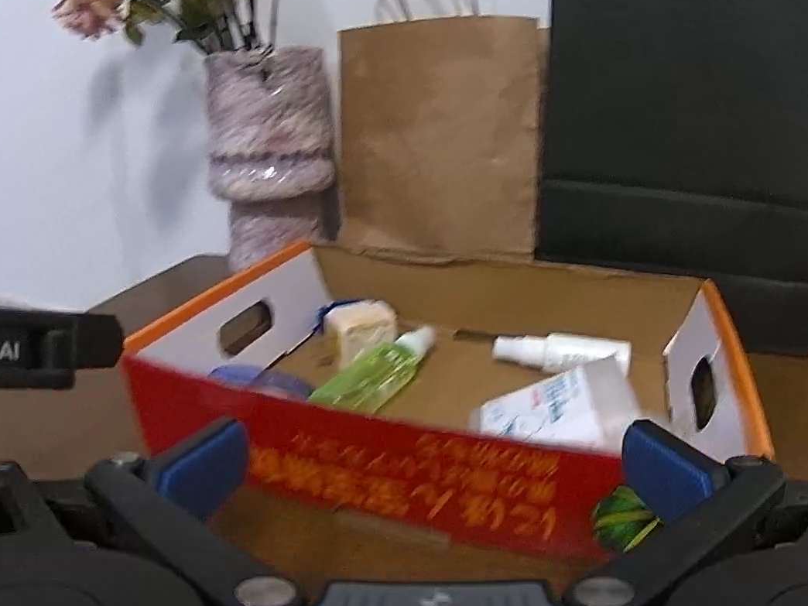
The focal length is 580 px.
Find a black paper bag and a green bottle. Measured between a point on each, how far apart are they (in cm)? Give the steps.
Black paper bag: pixel (696, 111), depth ≈ 40.3 cm
Green bottle: pixel (381, 370), depth ≈ 36.9 cm
Gap across the image ≈ 30.5 cm
Depth gap = 40.3 - 36.9 = 3.4 cm
Straight-line distance = √(gap across the image² + depth gap²) = √(30.5² + 3.4²) = 30.7 cm
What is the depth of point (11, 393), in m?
0.36
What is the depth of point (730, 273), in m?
0.43
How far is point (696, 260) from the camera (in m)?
0.44
